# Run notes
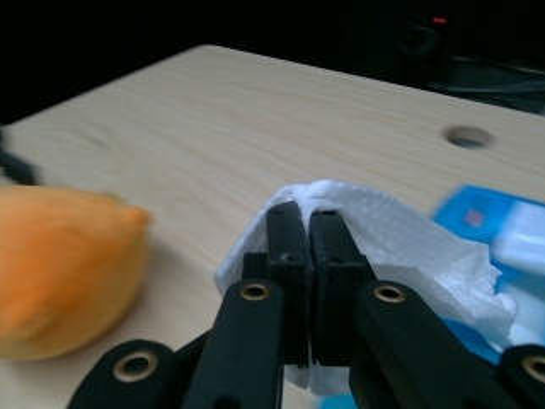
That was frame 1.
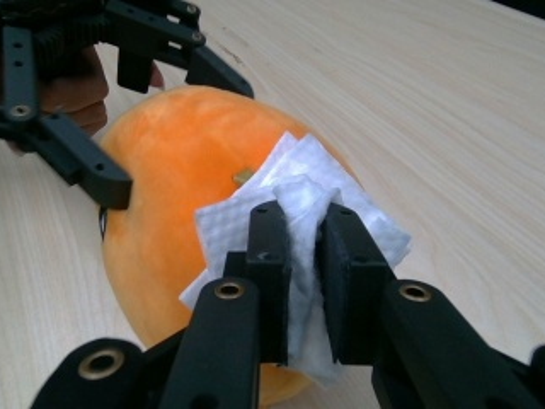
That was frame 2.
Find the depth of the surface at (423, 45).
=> 15.9 in
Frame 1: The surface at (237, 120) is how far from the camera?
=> 18.6 in
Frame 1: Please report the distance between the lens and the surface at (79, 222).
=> 8.8 in
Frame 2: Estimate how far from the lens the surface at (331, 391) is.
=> 7.0 in
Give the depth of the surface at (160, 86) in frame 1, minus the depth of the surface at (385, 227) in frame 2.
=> 19.1 in
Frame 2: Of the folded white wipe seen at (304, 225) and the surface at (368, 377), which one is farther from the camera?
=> the surface at (368, 377)
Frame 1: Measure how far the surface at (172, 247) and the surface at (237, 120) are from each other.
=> 8.7 in
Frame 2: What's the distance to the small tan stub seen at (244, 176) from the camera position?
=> 4.5 in
